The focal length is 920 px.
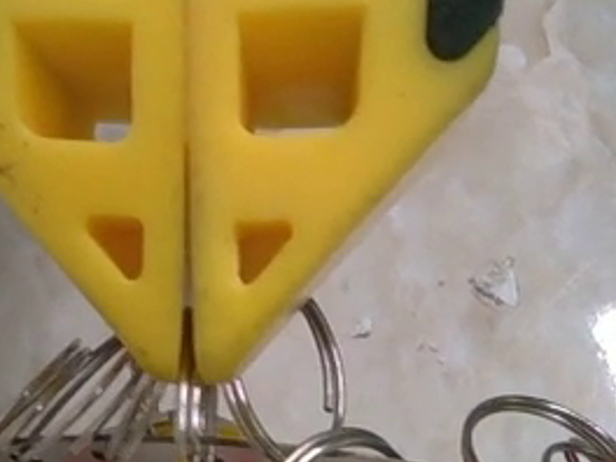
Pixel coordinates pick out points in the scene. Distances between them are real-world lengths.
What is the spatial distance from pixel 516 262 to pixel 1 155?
0.746 feet

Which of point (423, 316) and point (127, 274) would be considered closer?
point (127, 274)

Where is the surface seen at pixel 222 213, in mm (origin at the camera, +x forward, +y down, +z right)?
(78, -1, -7)

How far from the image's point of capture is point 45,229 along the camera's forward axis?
7.8cm

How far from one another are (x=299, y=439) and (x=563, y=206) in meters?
0.11

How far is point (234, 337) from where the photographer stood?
0.266 feet

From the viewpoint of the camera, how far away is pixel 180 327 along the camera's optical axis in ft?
0.27

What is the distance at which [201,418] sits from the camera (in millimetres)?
90

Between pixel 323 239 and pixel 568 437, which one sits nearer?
pixel 323 239

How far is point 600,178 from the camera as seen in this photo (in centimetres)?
30.1

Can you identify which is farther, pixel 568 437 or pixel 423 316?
pixel 423 316

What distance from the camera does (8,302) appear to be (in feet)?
0.94

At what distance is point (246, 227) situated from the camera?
0.261ft

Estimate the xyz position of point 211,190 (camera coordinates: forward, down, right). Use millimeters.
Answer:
(77, -3, -8)

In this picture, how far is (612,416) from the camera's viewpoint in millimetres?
260

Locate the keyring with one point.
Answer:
(194, 458)

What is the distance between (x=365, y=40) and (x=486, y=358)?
206 millimetres

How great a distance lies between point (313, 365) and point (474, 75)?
202 millimetres
